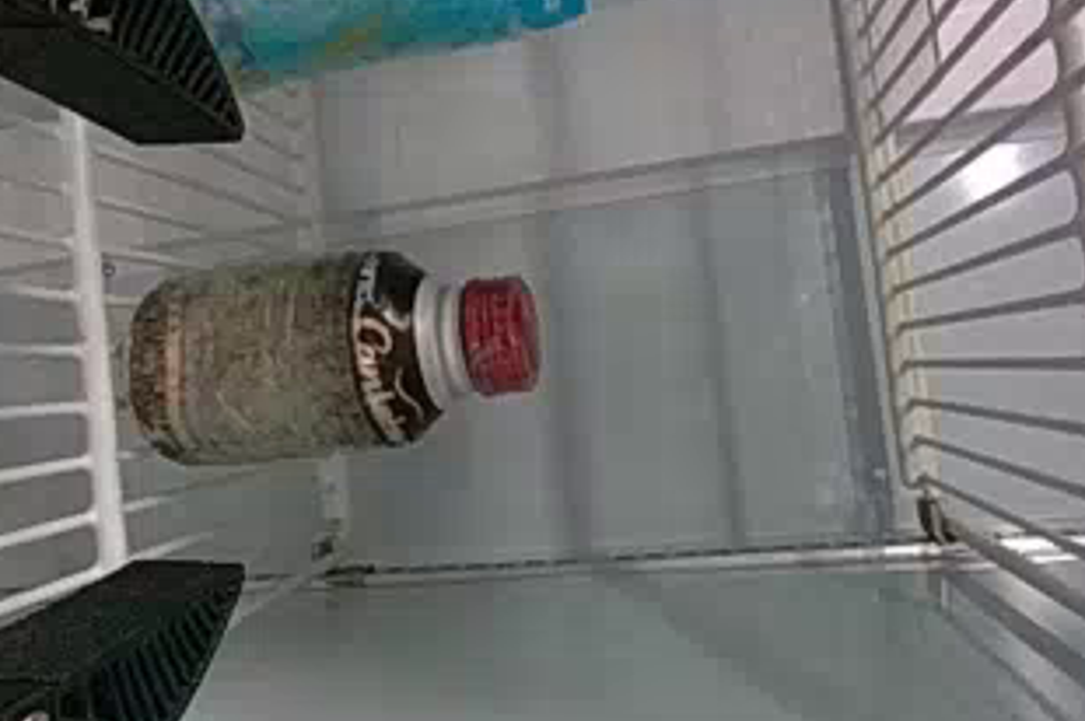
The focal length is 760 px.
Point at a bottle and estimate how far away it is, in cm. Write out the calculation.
Position in the image: (299, 358)
Edges: (129, 377), (535, 331)
Size in the image = sqrt((535 - 129)^2 + (377 - 331)^2) = 409 px
Physical size ≈ 13.0 cm
Depth = focal length * physical size / size in the image = 760 * 13.0 / 409 = 24.2 cm
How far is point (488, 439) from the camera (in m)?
0.41
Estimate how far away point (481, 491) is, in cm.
40.8
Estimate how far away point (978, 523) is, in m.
0.32
